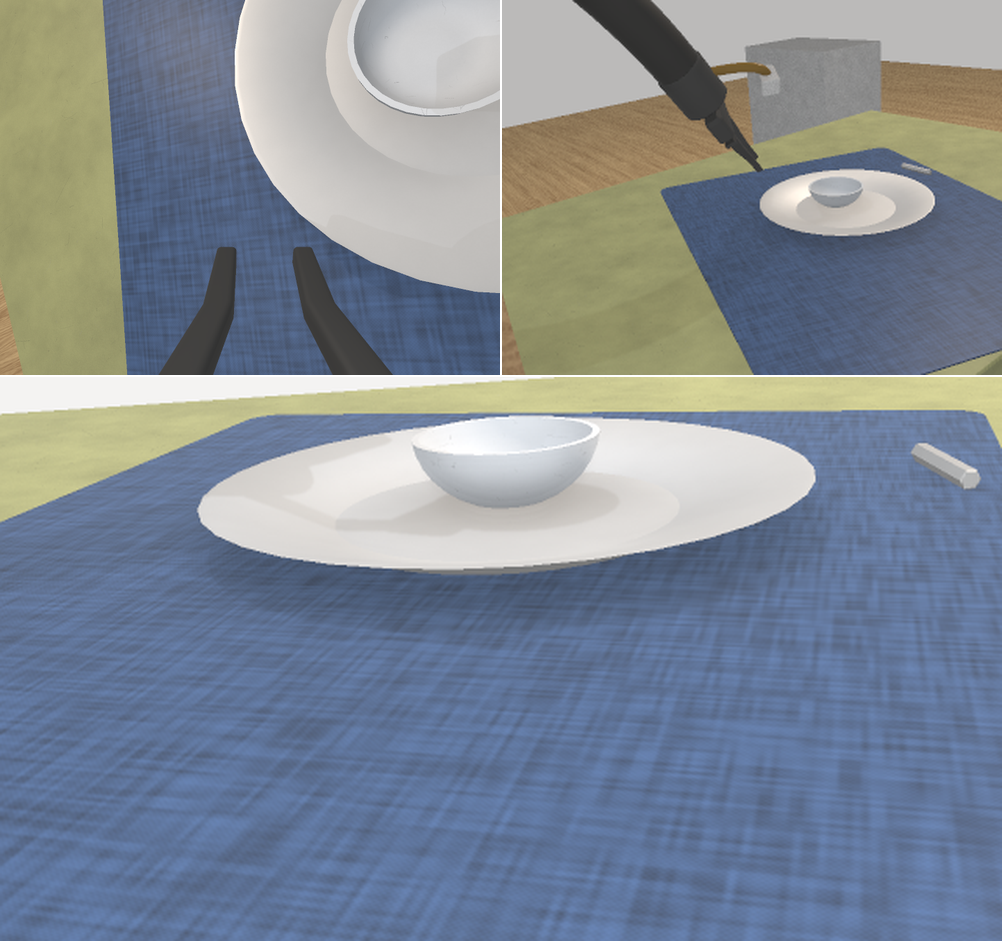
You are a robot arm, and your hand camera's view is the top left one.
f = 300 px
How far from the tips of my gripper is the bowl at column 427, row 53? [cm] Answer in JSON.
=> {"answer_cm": 13.4}
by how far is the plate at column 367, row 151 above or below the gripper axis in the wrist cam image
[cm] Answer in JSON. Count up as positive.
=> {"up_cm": 2.7}
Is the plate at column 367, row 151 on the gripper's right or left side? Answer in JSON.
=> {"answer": "right"}
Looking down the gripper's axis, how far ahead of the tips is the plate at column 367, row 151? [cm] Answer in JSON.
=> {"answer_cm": 5.6}
